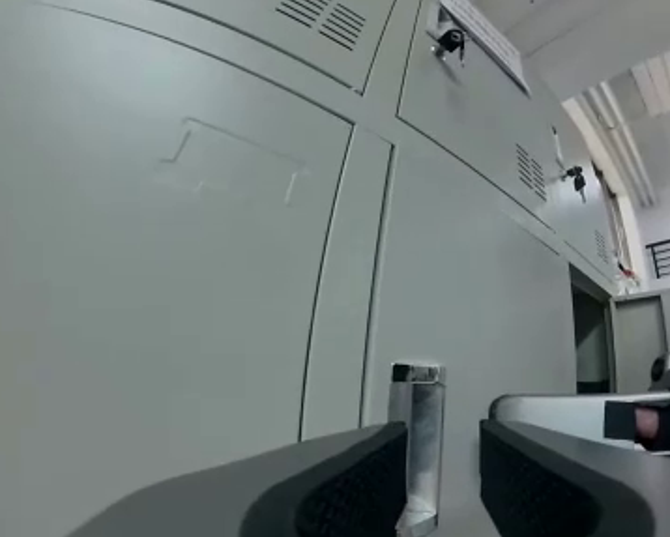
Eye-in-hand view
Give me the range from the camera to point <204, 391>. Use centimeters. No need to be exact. 12 centimeters
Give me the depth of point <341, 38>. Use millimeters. 198 millimeters
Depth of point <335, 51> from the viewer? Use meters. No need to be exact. 0.19 meters
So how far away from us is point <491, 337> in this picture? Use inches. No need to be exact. 8 inches
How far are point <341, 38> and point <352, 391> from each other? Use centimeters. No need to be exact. 25 centimeters
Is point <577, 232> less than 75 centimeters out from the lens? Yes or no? Yes
